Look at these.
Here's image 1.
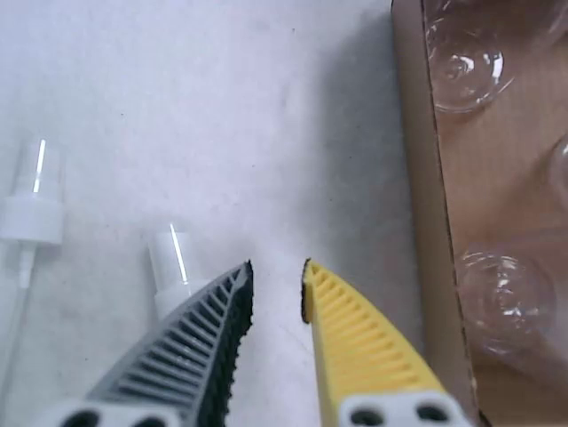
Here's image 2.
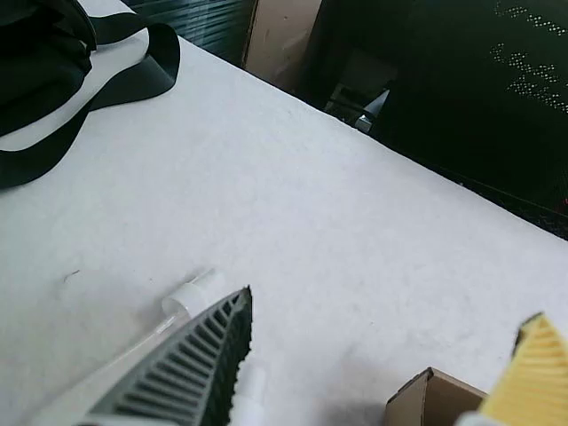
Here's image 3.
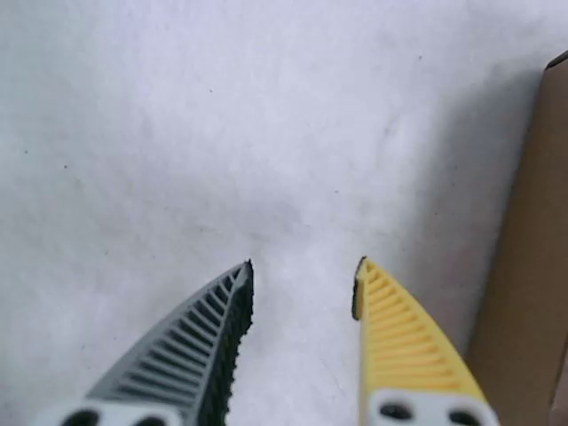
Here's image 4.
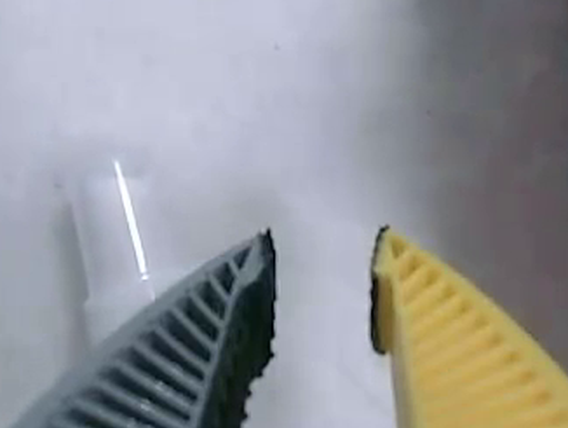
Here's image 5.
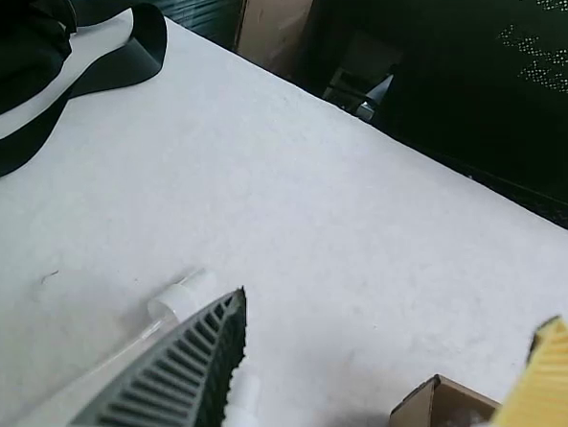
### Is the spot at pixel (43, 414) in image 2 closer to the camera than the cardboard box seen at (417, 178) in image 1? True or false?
false

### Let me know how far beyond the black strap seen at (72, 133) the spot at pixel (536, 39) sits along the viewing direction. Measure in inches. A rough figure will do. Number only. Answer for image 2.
7

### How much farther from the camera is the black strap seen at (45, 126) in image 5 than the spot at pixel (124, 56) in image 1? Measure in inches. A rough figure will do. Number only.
5

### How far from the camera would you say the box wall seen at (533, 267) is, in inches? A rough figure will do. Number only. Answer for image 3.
5

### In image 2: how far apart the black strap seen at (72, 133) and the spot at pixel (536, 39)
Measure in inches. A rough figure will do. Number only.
21

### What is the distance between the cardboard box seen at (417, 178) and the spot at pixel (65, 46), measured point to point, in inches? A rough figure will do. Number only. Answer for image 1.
7

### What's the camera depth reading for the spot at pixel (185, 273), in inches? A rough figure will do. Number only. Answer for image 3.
6

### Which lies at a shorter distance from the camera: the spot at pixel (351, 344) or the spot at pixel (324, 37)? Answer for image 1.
spot at pixel (351, 344)

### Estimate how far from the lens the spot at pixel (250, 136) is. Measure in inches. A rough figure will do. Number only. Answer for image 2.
16

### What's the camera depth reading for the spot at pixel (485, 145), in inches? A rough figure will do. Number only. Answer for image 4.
6

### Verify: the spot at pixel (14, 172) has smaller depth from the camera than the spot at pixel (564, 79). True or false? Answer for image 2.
true

